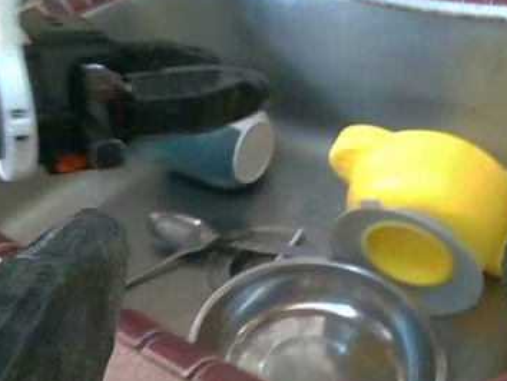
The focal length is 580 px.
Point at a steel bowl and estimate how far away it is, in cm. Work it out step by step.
Location: (320, 338)
Edge pixels: (207, 300), (440, 355)
Size in pixels = √((440 − 207)² + (355 − 300)²) = 239 px
True size ≈ 13.7 cm
Distance from the camera = focal length × true size ÷ size in pixels = 580 × 13.7 ÷ 239 = 33.2 cm
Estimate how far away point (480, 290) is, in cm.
33.7
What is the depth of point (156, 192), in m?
0.496
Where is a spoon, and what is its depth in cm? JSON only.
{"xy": [185, 234], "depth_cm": 44.2}
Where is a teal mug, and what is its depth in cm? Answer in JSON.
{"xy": [219, 153], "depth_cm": 45.8}
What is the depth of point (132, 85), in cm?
22.9
